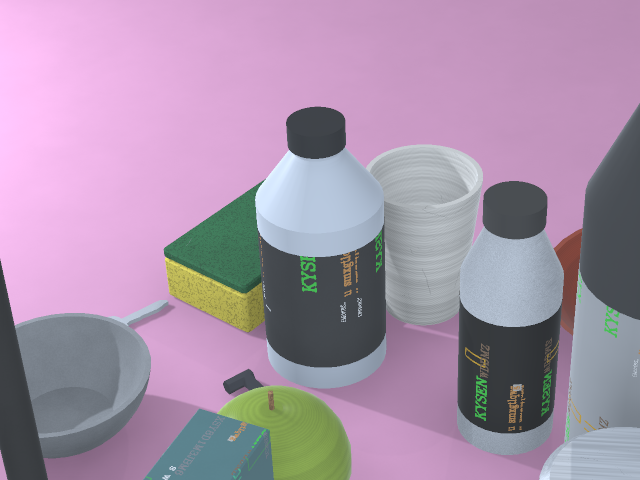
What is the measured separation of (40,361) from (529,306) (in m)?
0.277

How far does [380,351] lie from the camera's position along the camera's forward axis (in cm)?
76.3

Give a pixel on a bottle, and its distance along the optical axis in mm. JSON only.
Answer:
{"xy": [322, 257], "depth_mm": 703}

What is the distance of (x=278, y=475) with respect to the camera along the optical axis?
24.64 inches

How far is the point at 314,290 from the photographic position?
2.347 ft

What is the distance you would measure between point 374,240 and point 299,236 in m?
0.043

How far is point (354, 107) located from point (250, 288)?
0.266 meters

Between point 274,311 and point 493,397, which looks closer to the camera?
point 493,397

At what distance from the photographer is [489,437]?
70.2 centimetres

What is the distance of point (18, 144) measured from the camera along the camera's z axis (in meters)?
0.982

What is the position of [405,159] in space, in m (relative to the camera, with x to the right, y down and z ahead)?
(0.049, -0.046, 0.791)

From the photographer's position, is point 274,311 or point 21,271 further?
point 21,271

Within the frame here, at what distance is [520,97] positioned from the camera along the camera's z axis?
1.007 metres

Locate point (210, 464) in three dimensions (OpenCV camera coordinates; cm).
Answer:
(-4.6, 9.4, 57.4)

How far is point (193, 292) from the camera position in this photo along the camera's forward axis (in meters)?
0.809

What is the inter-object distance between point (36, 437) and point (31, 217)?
34.8 centimetres

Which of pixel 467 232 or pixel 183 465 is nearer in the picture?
pixel 183 465

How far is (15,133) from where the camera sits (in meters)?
0.995
